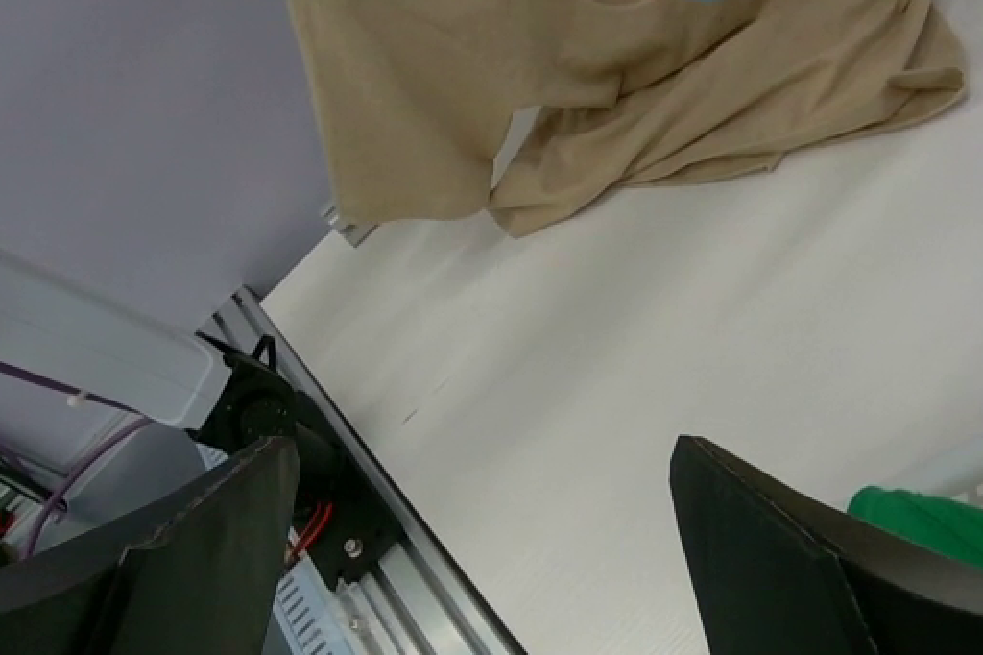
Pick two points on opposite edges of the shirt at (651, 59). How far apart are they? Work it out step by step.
Actual size: about 47.0 cm
Opposite edges: (304, 59), (964, 59)
Size in pixels = 964 - 304 = 660 px
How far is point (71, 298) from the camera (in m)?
0.420
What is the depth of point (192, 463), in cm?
71.9
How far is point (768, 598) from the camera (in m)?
0.098
